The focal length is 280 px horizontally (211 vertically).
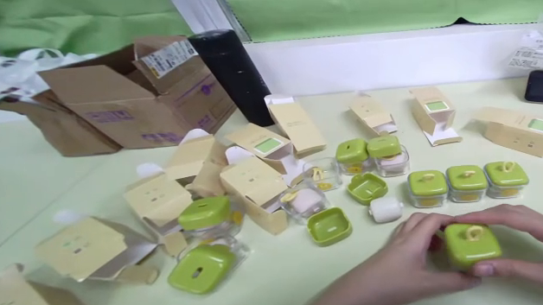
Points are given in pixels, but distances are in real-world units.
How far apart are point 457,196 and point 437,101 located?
0.713ft

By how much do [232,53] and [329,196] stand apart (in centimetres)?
31.4

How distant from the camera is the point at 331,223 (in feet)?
1.16

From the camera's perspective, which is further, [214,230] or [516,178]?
[214,230]

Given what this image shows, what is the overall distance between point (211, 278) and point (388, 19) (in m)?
0.63

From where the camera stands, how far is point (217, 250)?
1.113ft

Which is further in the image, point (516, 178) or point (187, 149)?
point (187, 149)

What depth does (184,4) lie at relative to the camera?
22.86 inches

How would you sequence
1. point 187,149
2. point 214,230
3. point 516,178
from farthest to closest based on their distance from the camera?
point 187,149
point 214,230
point 516,178

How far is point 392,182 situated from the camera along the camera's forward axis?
1.178 ft

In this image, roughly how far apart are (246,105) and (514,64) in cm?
48.4

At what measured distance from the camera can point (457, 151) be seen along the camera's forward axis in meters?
0.36

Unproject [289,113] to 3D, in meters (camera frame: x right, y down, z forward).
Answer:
(0.025, -0.083, 0.475)

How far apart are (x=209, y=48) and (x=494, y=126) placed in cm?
45.3

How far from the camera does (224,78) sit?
19.29 inches

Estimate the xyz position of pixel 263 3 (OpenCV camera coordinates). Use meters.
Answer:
(-0.027, -0.395, 0.560)

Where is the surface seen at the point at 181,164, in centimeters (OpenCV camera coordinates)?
(-11.2, 1.7, 47.6)

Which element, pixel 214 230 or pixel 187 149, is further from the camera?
pixel 187 149

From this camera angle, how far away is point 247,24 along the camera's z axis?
0.62m

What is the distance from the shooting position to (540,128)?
10.87 inches

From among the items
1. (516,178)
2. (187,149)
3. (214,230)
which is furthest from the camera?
(187,149)

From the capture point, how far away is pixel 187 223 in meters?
0.38

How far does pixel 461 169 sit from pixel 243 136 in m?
0.34
